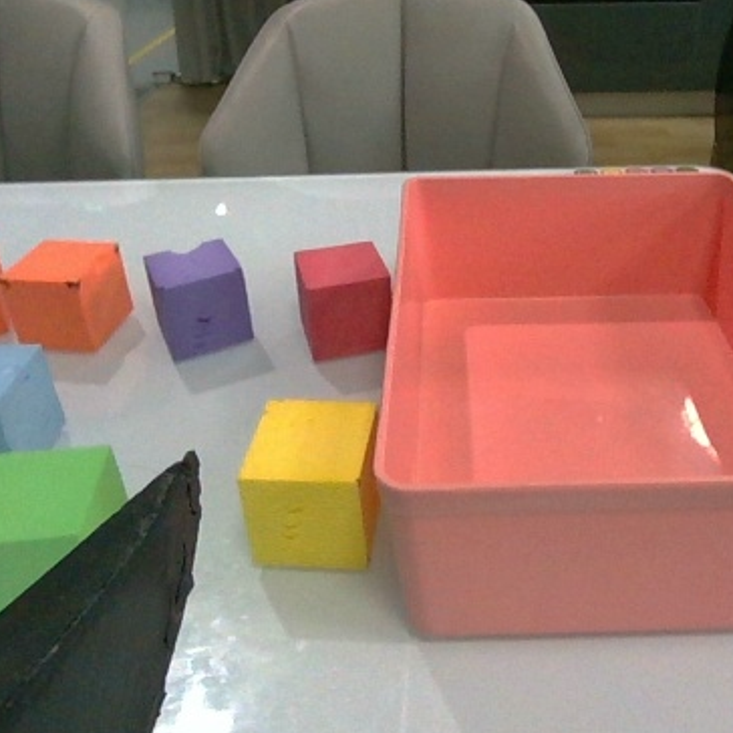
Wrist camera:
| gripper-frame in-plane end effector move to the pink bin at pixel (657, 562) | right by 0.088 meters, down by 0.204 meters |
